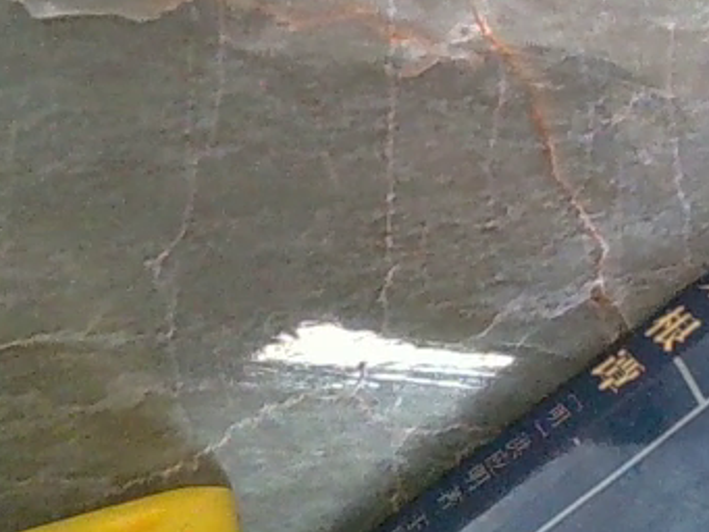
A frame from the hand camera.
**depth from camera for the surface at x=483, y=140
A. 40mm
B. 386mm
C. 85mm
D. 181mm**
C.

**How far is the surface at x=583, y=481 from where the picture was taken?
A. 203mm
B. 413mm
C. 840mm
D. 100mm**
D.

**Give me the depth of the surface at x=396, y=9.
A. 76mm
B. 358mm
C. 214mm
D. 128mm**
A.

**Length of the straight line joining the surface at x=483, y=140 and the surface at x=331, y=368?
A. 89mm
B. 52mm
C. 30mm**
C.

**Depth estimate for the surface at x=574, y=287, please.
A. 345mm
B. 652mm
C. 96mm
D. 182mm**
C.

**Tell me the distance from the camera to the surface at x=331, y=368.
A. 93mm
B. 21mm
C. 56mm
D. 34mm**
A.

**What is the distance between the camera and the surface at x=9, y=267?
A. 26mm
B. 80mm
C. 46mm
D. 15mm**
B.

